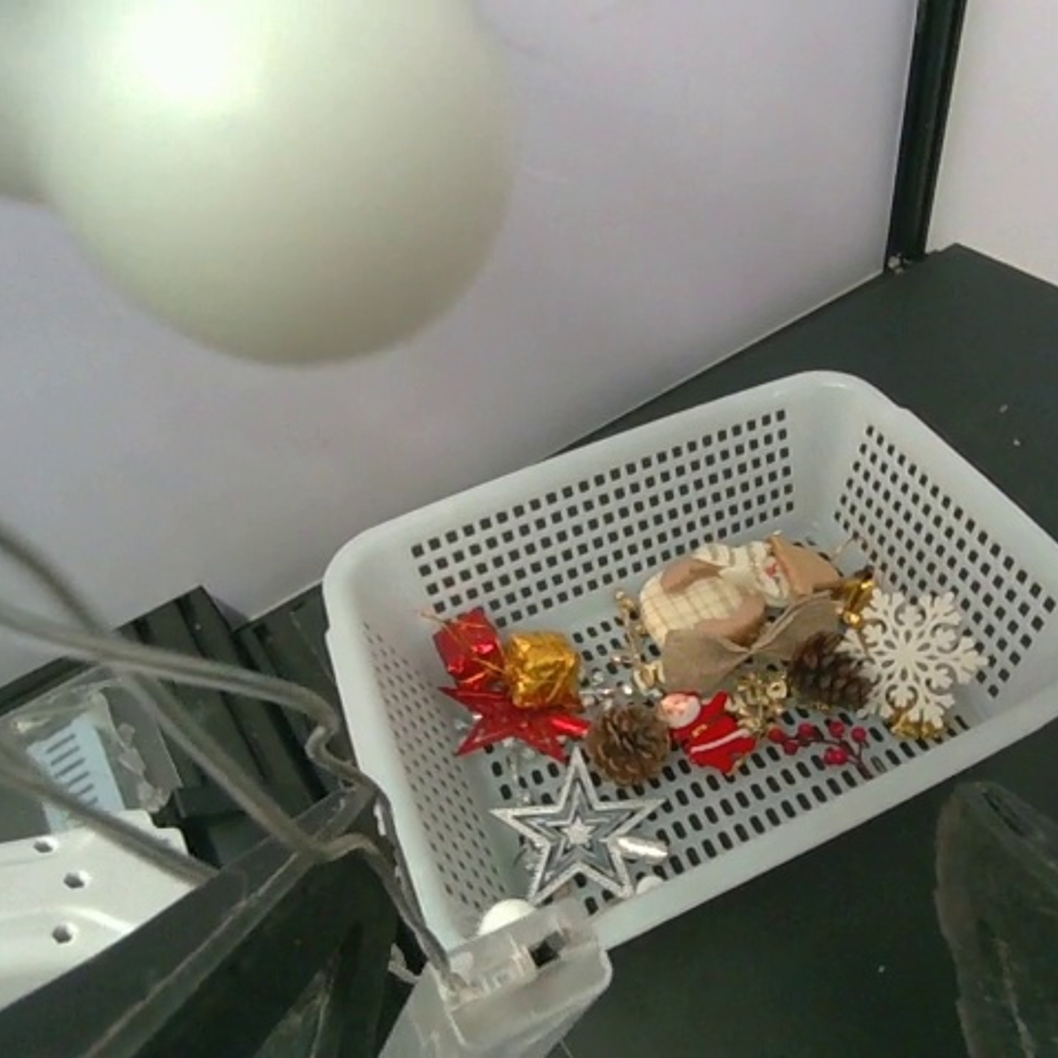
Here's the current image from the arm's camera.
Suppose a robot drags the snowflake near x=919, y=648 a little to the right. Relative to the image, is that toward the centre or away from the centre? Away from the centre.
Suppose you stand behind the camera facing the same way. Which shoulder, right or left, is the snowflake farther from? Left.
